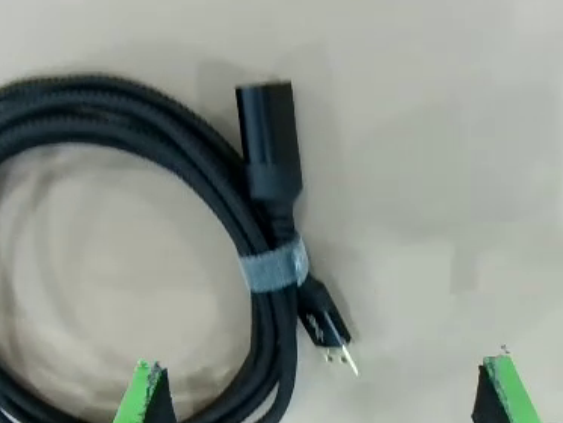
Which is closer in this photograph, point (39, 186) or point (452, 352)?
point (39, 186)

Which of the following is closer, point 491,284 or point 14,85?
point 14,85

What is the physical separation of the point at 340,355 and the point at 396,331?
0.021 meters

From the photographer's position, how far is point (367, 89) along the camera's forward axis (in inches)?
5.97

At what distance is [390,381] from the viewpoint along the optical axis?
184mm

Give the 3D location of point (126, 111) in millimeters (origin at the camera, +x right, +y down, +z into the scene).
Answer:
(-41, -26, 138)

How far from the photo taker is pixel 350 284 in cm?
17.1

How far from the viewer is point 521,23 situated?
0.146 metres

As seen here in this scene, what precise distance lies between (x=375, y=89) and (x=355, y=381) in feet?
0.326

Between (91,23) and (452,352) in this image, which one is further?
(452,352)

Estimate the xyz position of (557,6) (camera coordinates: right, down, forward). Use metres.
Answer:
(0.083, -0.063, 0.144)

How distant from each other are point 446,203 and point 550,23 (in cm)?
6.5

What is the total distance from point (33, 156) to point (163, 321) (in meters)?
0.067

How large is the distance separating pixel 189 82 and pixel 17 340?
10.9 cm

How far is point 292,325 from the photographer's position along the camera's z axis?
0.159 m

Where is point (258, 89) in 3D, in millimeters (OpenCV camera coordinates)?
(-6, -31, 135)

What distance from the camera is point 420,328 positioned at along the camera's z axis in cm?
17.7

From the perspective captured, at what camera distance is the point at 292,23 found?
14.5 centimetres

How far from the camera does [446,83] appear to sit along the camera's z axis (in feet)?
0.498

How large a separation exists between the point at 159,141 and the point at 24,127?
38mm

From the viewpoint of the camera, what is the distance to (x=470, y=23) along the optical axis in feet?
0.478
